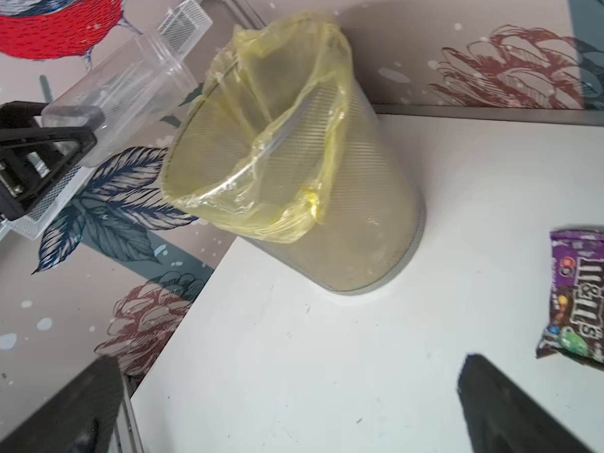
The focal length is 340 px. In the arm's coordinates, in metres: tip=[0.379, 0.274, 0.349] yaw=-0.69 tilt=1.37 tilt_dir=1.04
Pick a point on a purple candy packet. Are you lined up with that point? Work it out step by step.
Purple candy packet: pixel (587, 253)
Where the gripper would land, going straight down: below the picture
Gap right in the picture ≈ 0.124 m
Gap up in the picture ≈ 0.170 m
Picture right, in the arm's axes = (cos(yaw), sin(yaw)) = (cos(-0.69), sin(-0.69)) = (0.771, -0.637)
Picture up, in the arm's axes = (-sin(yaw), cos(yaw)) = (0.637, 0.771)
Move = gap right × picture right + gap up × picture up = 0.124 × (0.771, -0.637) + 0.170 × (0.637, 0.771) = (0.204, 0.052) m
Target = tip + move = (0.379, 0.274) + (0.204, 0.052) = (0.583, 0.326) m
Distance to move = √(0.204² + 0.052²) = 0.211 m
Lined up (within 0.02 m)? 0.211 ≥ 0.02, so no
